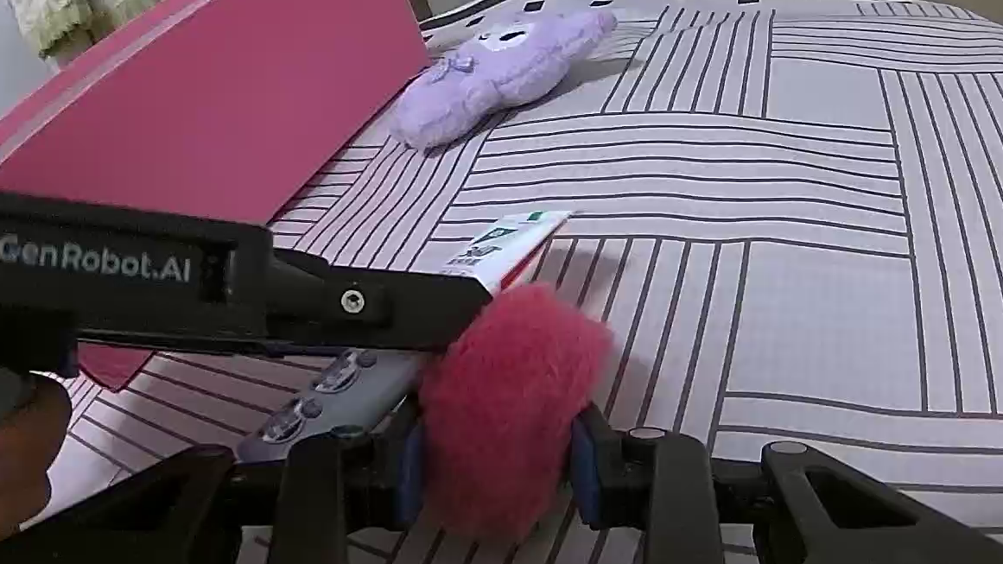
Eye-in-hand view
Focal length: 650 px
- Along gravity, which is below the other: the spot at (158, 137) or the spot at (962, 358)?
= spot at (962, 358)
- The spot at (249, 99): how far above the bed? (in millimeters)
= 59
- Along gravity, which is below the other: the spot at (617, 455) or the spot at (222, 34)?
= spot at (617, 455)
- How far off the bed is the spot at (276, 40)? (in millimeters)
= 76
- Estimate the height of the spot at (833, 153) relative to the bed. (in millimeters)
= 0
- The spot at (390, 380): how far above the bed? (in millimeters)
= 45
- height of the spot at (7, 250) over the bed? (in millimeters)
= 116
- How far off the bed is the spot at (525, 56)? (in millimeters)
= 32
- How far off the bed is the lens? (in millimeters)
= 139
